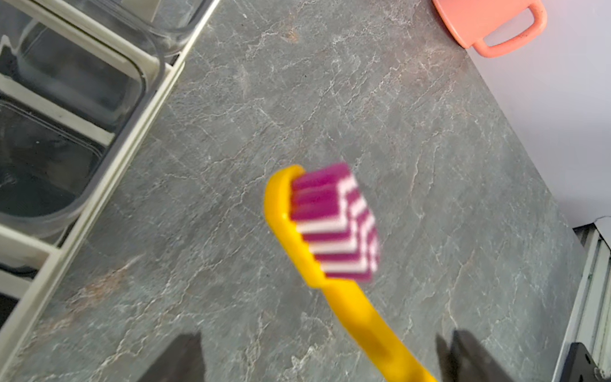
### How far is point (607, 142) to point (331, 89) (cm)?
44.0

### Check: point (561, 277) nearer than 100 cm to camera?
Yes

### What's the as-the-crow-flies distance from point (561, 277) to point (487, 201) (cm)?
14.2

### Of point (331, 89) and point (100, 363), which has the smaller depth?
point (100, 363)

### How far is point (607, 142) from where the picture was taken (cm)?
52.8

